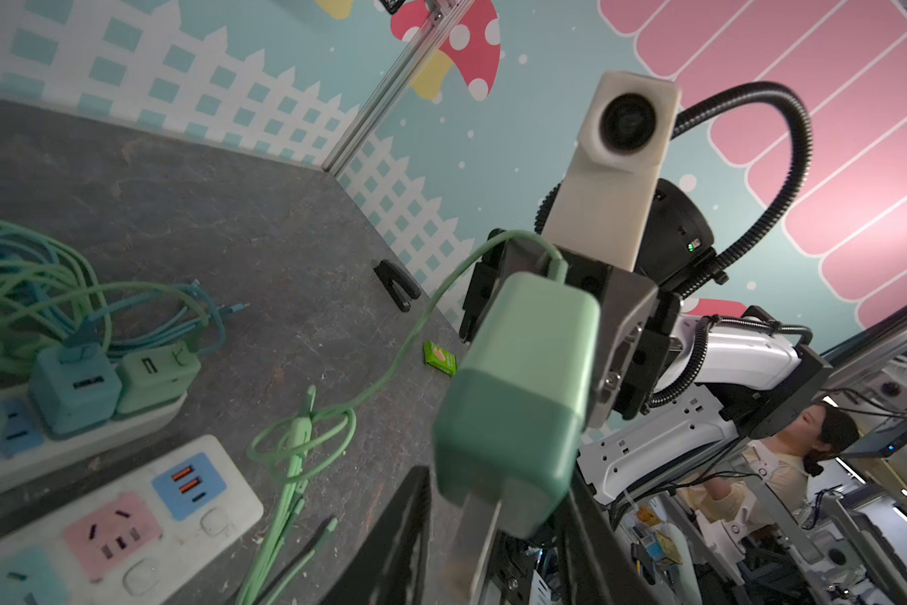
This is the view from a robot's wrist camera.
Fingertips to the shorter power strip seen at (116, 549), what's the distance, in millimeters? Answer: 263 mm
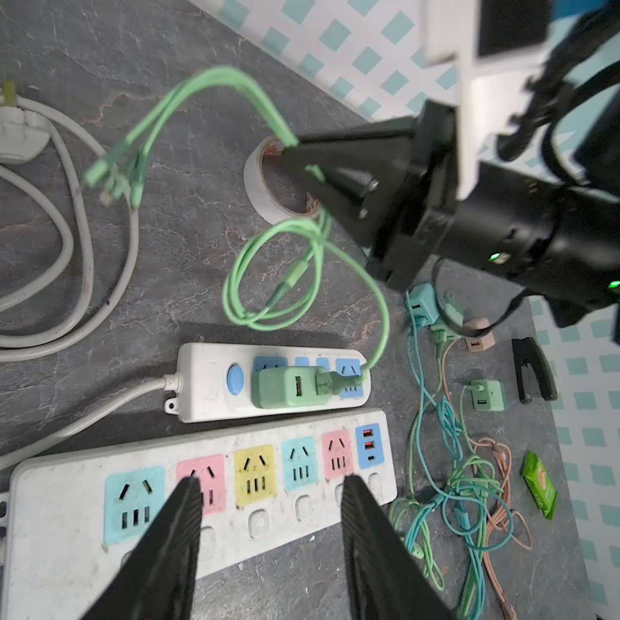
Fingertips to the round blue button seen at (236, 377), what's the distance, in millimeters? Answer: 162 mm
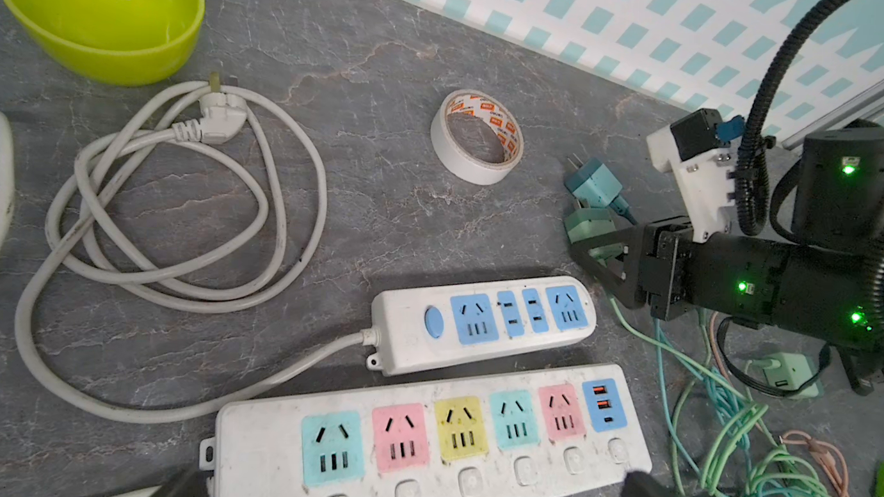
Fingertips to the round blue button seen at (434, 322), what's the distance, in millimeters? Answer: 201 mm
